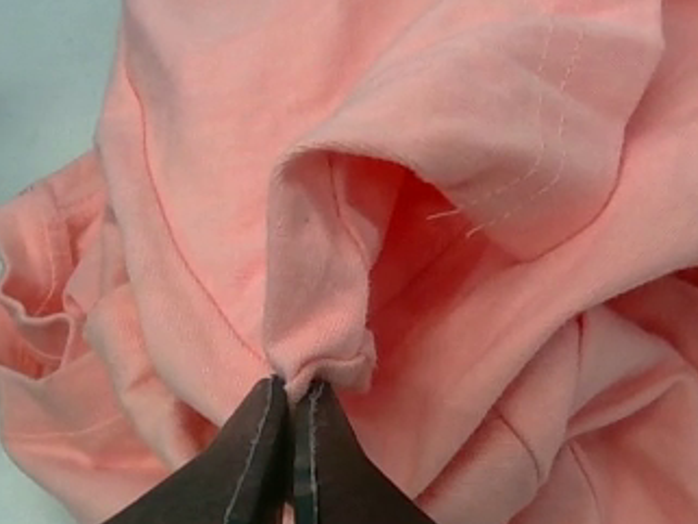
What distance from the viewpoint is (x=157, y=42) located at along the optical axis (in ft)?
0.76

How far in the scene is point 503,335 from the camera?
0.17 metres

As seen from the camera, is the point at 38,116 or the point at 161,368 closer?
the point at 161,368

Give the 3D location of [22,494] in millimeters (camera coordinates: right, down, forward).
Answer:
(-120, 85, 304)

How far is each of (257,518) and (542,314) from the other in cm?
9.5

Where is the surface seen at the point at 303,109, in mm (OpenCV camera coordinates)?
(-11, -37, 210)

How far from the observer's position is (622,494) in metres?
0.20

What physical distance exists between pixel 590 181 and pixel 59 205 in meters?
0.17

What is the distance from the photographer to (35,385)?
0.831 feet

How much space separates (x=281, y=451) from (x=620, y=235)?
0.09 metres

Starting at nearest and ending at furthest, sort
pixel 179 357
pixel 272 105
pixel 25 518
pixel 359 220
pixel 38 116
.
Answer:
1. pixel 359 220
2. pixel 179 357
3. pixel 272 105
4. pixel 25 518
5. pixel 38 116

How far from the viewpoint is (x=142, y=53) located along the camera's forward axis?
0.23 metres

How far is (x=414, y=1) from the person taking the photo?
22.5 cm

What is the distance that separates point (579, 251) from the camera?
17.5 centimetres

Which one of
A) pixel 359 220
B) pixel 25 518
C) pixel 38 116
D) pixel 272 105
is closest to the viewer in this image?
pixel 359 220

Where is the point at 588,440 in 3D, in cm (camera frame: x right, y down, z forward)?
(5.7, 4.3, 20.4)

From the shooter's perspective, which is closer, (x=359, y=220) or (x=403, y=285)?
(x=359, y=220)

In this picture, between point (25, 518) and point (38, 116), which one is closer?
point (25, 518)

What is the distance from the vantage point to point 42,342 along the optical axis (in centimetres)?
26.7

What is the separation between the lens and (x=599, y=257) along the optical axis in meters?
0.17

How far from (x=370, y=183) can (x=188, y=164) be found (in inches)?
2.58

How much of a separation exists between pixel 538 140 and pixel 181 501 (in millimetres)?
104

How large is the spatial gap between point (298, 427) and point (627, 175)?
0.305 ft
